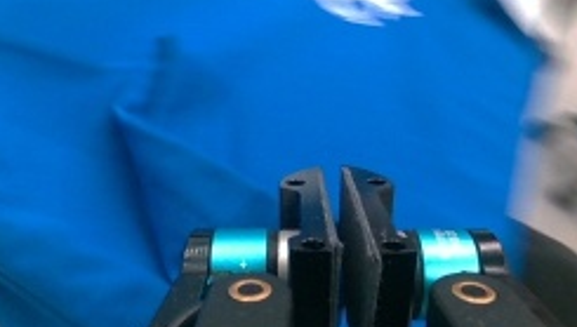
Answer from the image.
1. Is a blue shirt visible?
yep
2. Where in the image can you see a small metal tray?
no small metal tray in this image
